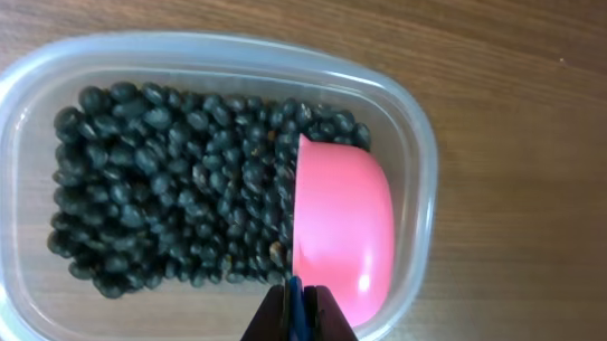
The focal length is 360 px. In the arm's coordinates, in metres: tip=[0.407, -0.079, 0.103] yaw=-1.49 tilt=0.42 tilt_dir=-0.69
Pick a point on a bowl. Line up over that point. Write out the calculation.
Bowl: at (166, 329)
Spot straight below the gripper: (248, 221)
Error right in the image ≈ -0.043 m
Error up in the image ≈ -0.068 m
Image right, in the arm's axes = (cos(yaw), sin(yaw)) = (cos(-1.49), sin(-1.49)) = (0.081, -0.997)
Image up, in the arm's axes = (-sin(yaw), cos(yaw)) = (0.997, 0.081)
Move = error right × image right + error up × image up = -0.043 × (0.081, -0.997) + (-0.068) × (0.997, 0.081) = (-0.071, 0.037) m
Target = tip + move = (0.407, -0.079) + (-0.071, 0.037) = (0.336, -0.042) m
Distance to move = √((-0.071)² + 0.037²) = 0.080 m
Lined up before the move (within 0.02 m)? 0.080 ≥ 0.02, so no
